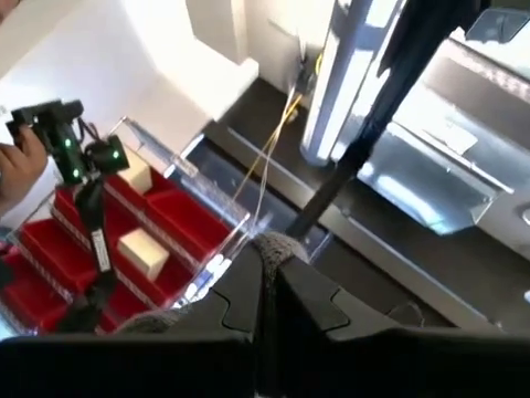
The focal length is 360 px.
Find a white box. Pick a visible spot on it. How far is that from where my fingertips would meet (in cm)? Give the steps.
Where the fingertips would meet: pixel (267, 260), depth ≈ 10.9 cm
White box: pixel (139, 248), depth ≈ 253.8 cm
Ahead = object depth − fingertip depth = 253.8 − 10.9 = 242.9 cm
Right of the fingertips ≈ -66.7 cm
Down from the fingertips ≈ 32.6 cm
Straight-line distance = √(ahead² + right² + down²) = √(242.9² + (-66.7)² + 32.6²) = 254.0 cm
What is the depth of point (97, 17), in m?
3.054
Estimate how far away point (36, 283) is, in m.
2.652
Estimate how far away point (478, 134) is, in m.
1.957
